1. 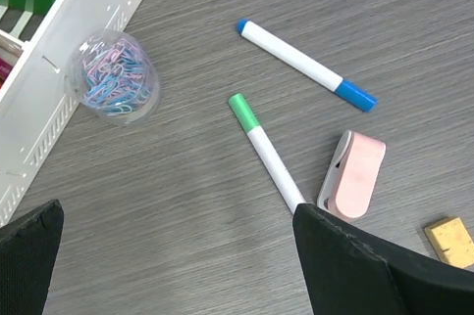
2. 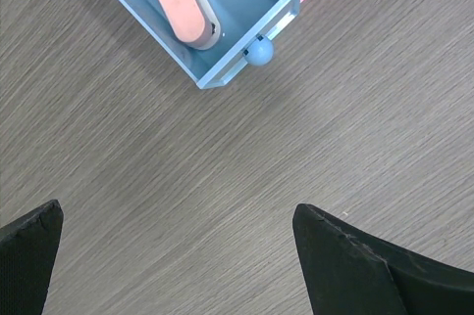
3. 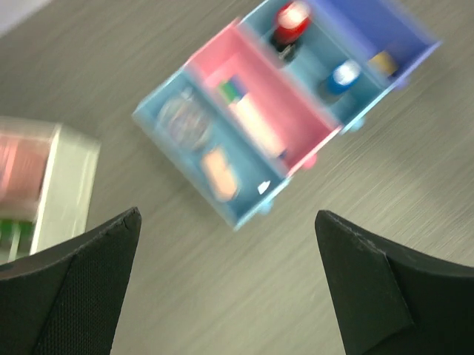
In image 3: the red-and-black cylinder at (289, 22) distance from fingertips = 25 cm
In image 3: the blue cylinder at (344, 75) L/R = right
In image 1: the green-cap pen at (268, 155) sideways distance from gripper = right 6 cm
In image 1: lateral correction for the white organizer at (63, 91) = left
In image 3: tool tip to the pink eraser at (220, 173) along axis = 14 cm
